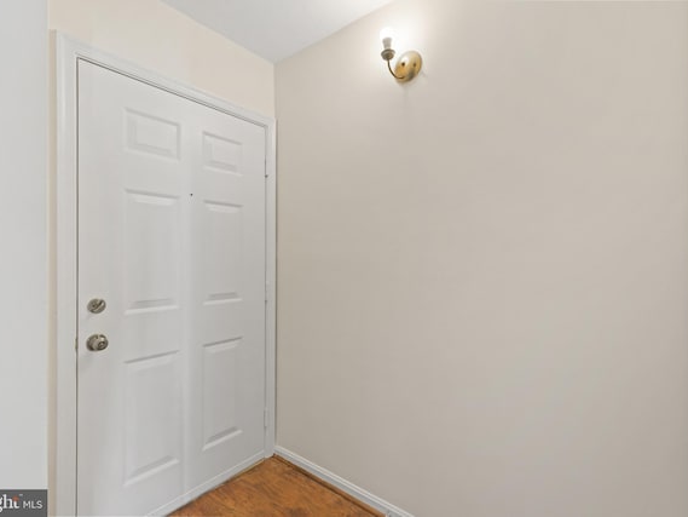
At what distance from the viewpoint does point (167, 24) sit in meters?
1.74

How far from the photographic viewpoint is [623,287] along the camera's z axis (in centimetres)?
111

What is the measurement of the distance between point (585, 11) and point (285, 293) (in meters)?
1.90

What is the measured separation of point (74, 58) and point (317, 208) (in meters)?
1.22

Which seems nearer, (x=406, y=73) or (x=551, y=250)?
(x=551, y=250)

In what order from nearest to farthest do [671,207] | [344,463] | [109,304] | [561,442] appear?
[671,207] → [561,442] → [109,304] → [344,463]

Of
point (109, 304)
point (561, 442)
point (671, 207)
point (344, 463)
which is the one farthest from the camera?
point (344, 463)

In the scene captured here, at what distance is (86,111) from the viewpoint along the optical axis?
1.47 meters

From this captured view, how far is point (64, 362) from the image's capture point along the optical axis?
1.42 meters

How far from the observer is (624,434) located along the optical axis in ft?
3.66

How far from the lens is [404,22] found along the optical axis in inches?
64.6

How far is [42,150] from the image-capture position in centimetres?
63

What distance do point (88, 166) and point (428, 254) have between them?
150 cm

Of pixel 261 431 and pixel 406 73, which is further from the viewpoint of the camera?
pixel 261 431

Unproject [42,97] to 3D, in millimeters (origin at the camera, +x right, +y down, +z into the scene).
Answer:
(-549, -294, 645)

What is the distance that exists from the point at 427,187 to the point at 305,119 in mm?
943

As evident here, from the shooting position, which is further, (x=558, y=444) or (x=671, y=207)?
(x=558, y=444)

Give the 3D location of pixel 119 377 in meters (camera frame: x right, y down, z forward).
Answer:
(-1.01, 0.53, 1.58)

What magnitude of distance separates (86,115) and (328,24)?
1256 mm

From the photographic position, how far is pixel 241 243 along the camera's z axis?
2054 millimetres

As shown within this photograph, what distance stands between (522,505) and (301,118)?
217 cm

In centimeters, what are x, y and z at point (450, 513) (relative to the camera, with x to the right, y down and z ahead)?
(46, 111, 150)

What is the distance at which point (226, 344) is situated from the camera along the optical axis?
2.00 meters
